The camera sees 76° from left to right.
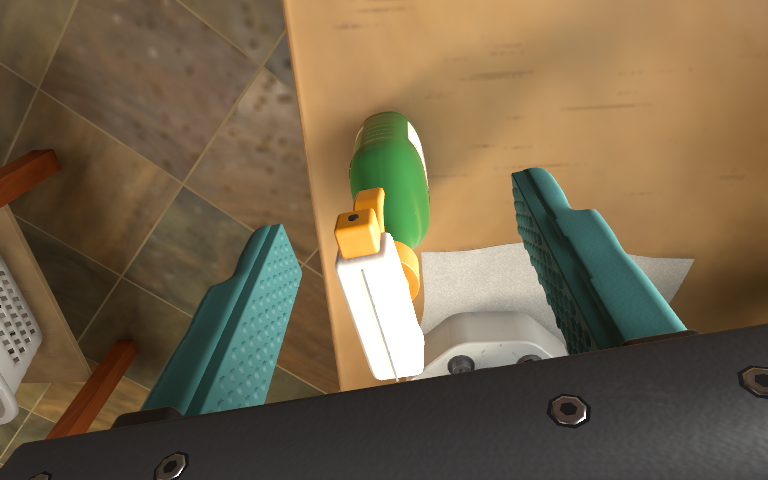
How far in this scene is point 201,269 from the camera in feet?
5.140

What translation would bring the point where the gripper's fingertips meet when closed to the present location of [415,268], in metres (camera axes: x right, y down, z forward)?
(0.011, 0.019, 0.099)

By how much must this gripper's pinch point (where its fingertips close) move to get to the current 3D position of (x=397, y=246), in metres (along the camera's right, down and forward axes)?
(0.002, 0.008, 0.103)

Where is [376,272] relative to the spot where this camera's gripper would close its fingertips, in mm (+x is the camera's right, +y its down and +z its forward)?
(-8, 17, 43)

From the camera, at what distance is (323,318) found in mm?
1655

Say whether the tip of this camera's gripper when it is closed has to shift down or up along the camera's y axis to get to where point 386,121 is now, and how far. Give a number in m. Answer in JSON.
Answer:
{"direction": "up", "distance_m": 0.082}

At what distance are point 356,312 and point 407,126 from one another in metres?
0.195

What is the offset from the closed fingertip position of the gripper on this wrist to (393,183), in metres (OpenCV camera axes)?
(0.001, -0.030, 0.147)

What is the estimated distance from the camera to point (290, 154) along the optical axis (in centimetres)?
136.2

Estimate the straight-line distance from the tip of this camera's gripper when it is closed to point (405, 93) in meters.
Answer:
0.254

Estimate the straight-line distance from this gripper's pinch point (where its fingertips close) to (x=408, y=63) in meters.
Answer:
0.253

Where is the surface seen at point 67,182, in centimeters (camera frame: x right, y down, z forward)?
(-91.8, -16.7, 142.4)

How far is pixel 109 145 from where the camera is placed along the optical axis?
1.363m

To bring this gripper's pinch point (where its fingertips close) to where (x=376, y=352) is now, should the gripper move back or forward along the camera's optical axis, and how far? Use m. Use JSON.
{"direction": "forward", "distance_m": 0.068}

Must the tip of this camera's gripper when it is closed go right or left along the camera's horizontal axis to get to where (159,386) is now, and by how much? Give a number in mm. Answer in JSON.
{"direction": "left", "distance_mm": 50}

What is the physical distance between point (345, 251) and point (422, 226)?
13.8cm

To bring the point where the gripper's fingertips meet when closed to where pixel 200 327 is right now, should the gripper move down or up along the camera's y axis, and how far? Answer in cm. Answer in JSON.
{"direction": "down", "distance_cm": 2.5}

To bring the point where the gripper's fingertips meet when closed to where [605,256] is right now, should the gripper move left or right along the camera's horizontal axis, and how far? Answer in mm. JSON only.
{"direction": "right", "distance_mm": 39}

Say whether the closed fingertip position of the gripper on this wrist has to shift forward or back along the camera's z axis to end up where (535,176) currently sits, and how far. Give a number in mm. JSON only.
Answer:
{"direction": "back", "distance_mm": 18}
